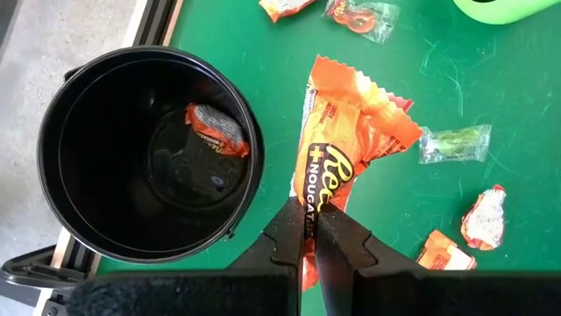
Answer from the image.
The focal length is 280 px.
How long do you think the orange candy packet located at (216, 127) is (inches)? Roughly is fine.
about 3 inches
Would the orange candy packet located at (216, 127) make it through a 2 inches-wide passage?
yes
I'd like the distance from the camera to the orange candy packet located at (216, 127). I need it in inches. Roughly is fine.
about 11 inches
